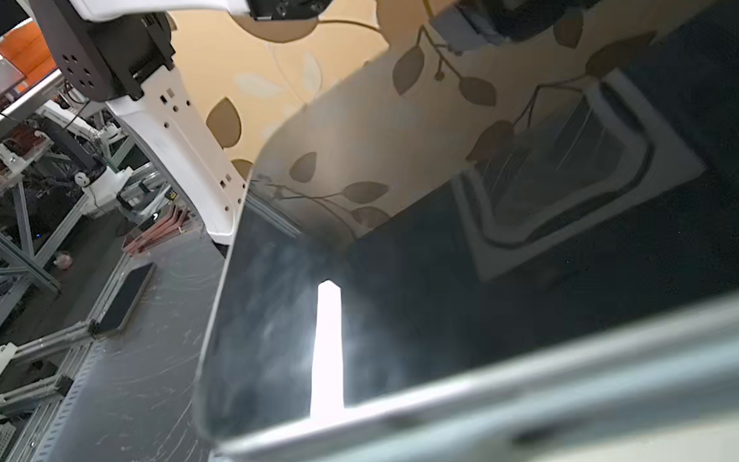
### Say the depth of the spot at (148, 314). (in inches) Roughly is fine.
30 in

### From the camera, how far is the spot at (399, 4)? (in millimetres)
677 mm

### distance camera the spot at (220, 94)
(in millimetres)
752 mm

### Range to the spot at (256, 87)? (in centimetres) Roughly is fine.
75 cm

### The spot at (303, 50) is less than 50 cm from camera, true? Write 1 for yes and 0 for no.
0

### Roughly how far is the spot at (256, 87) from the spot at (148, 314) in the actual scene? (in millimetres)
438 mm

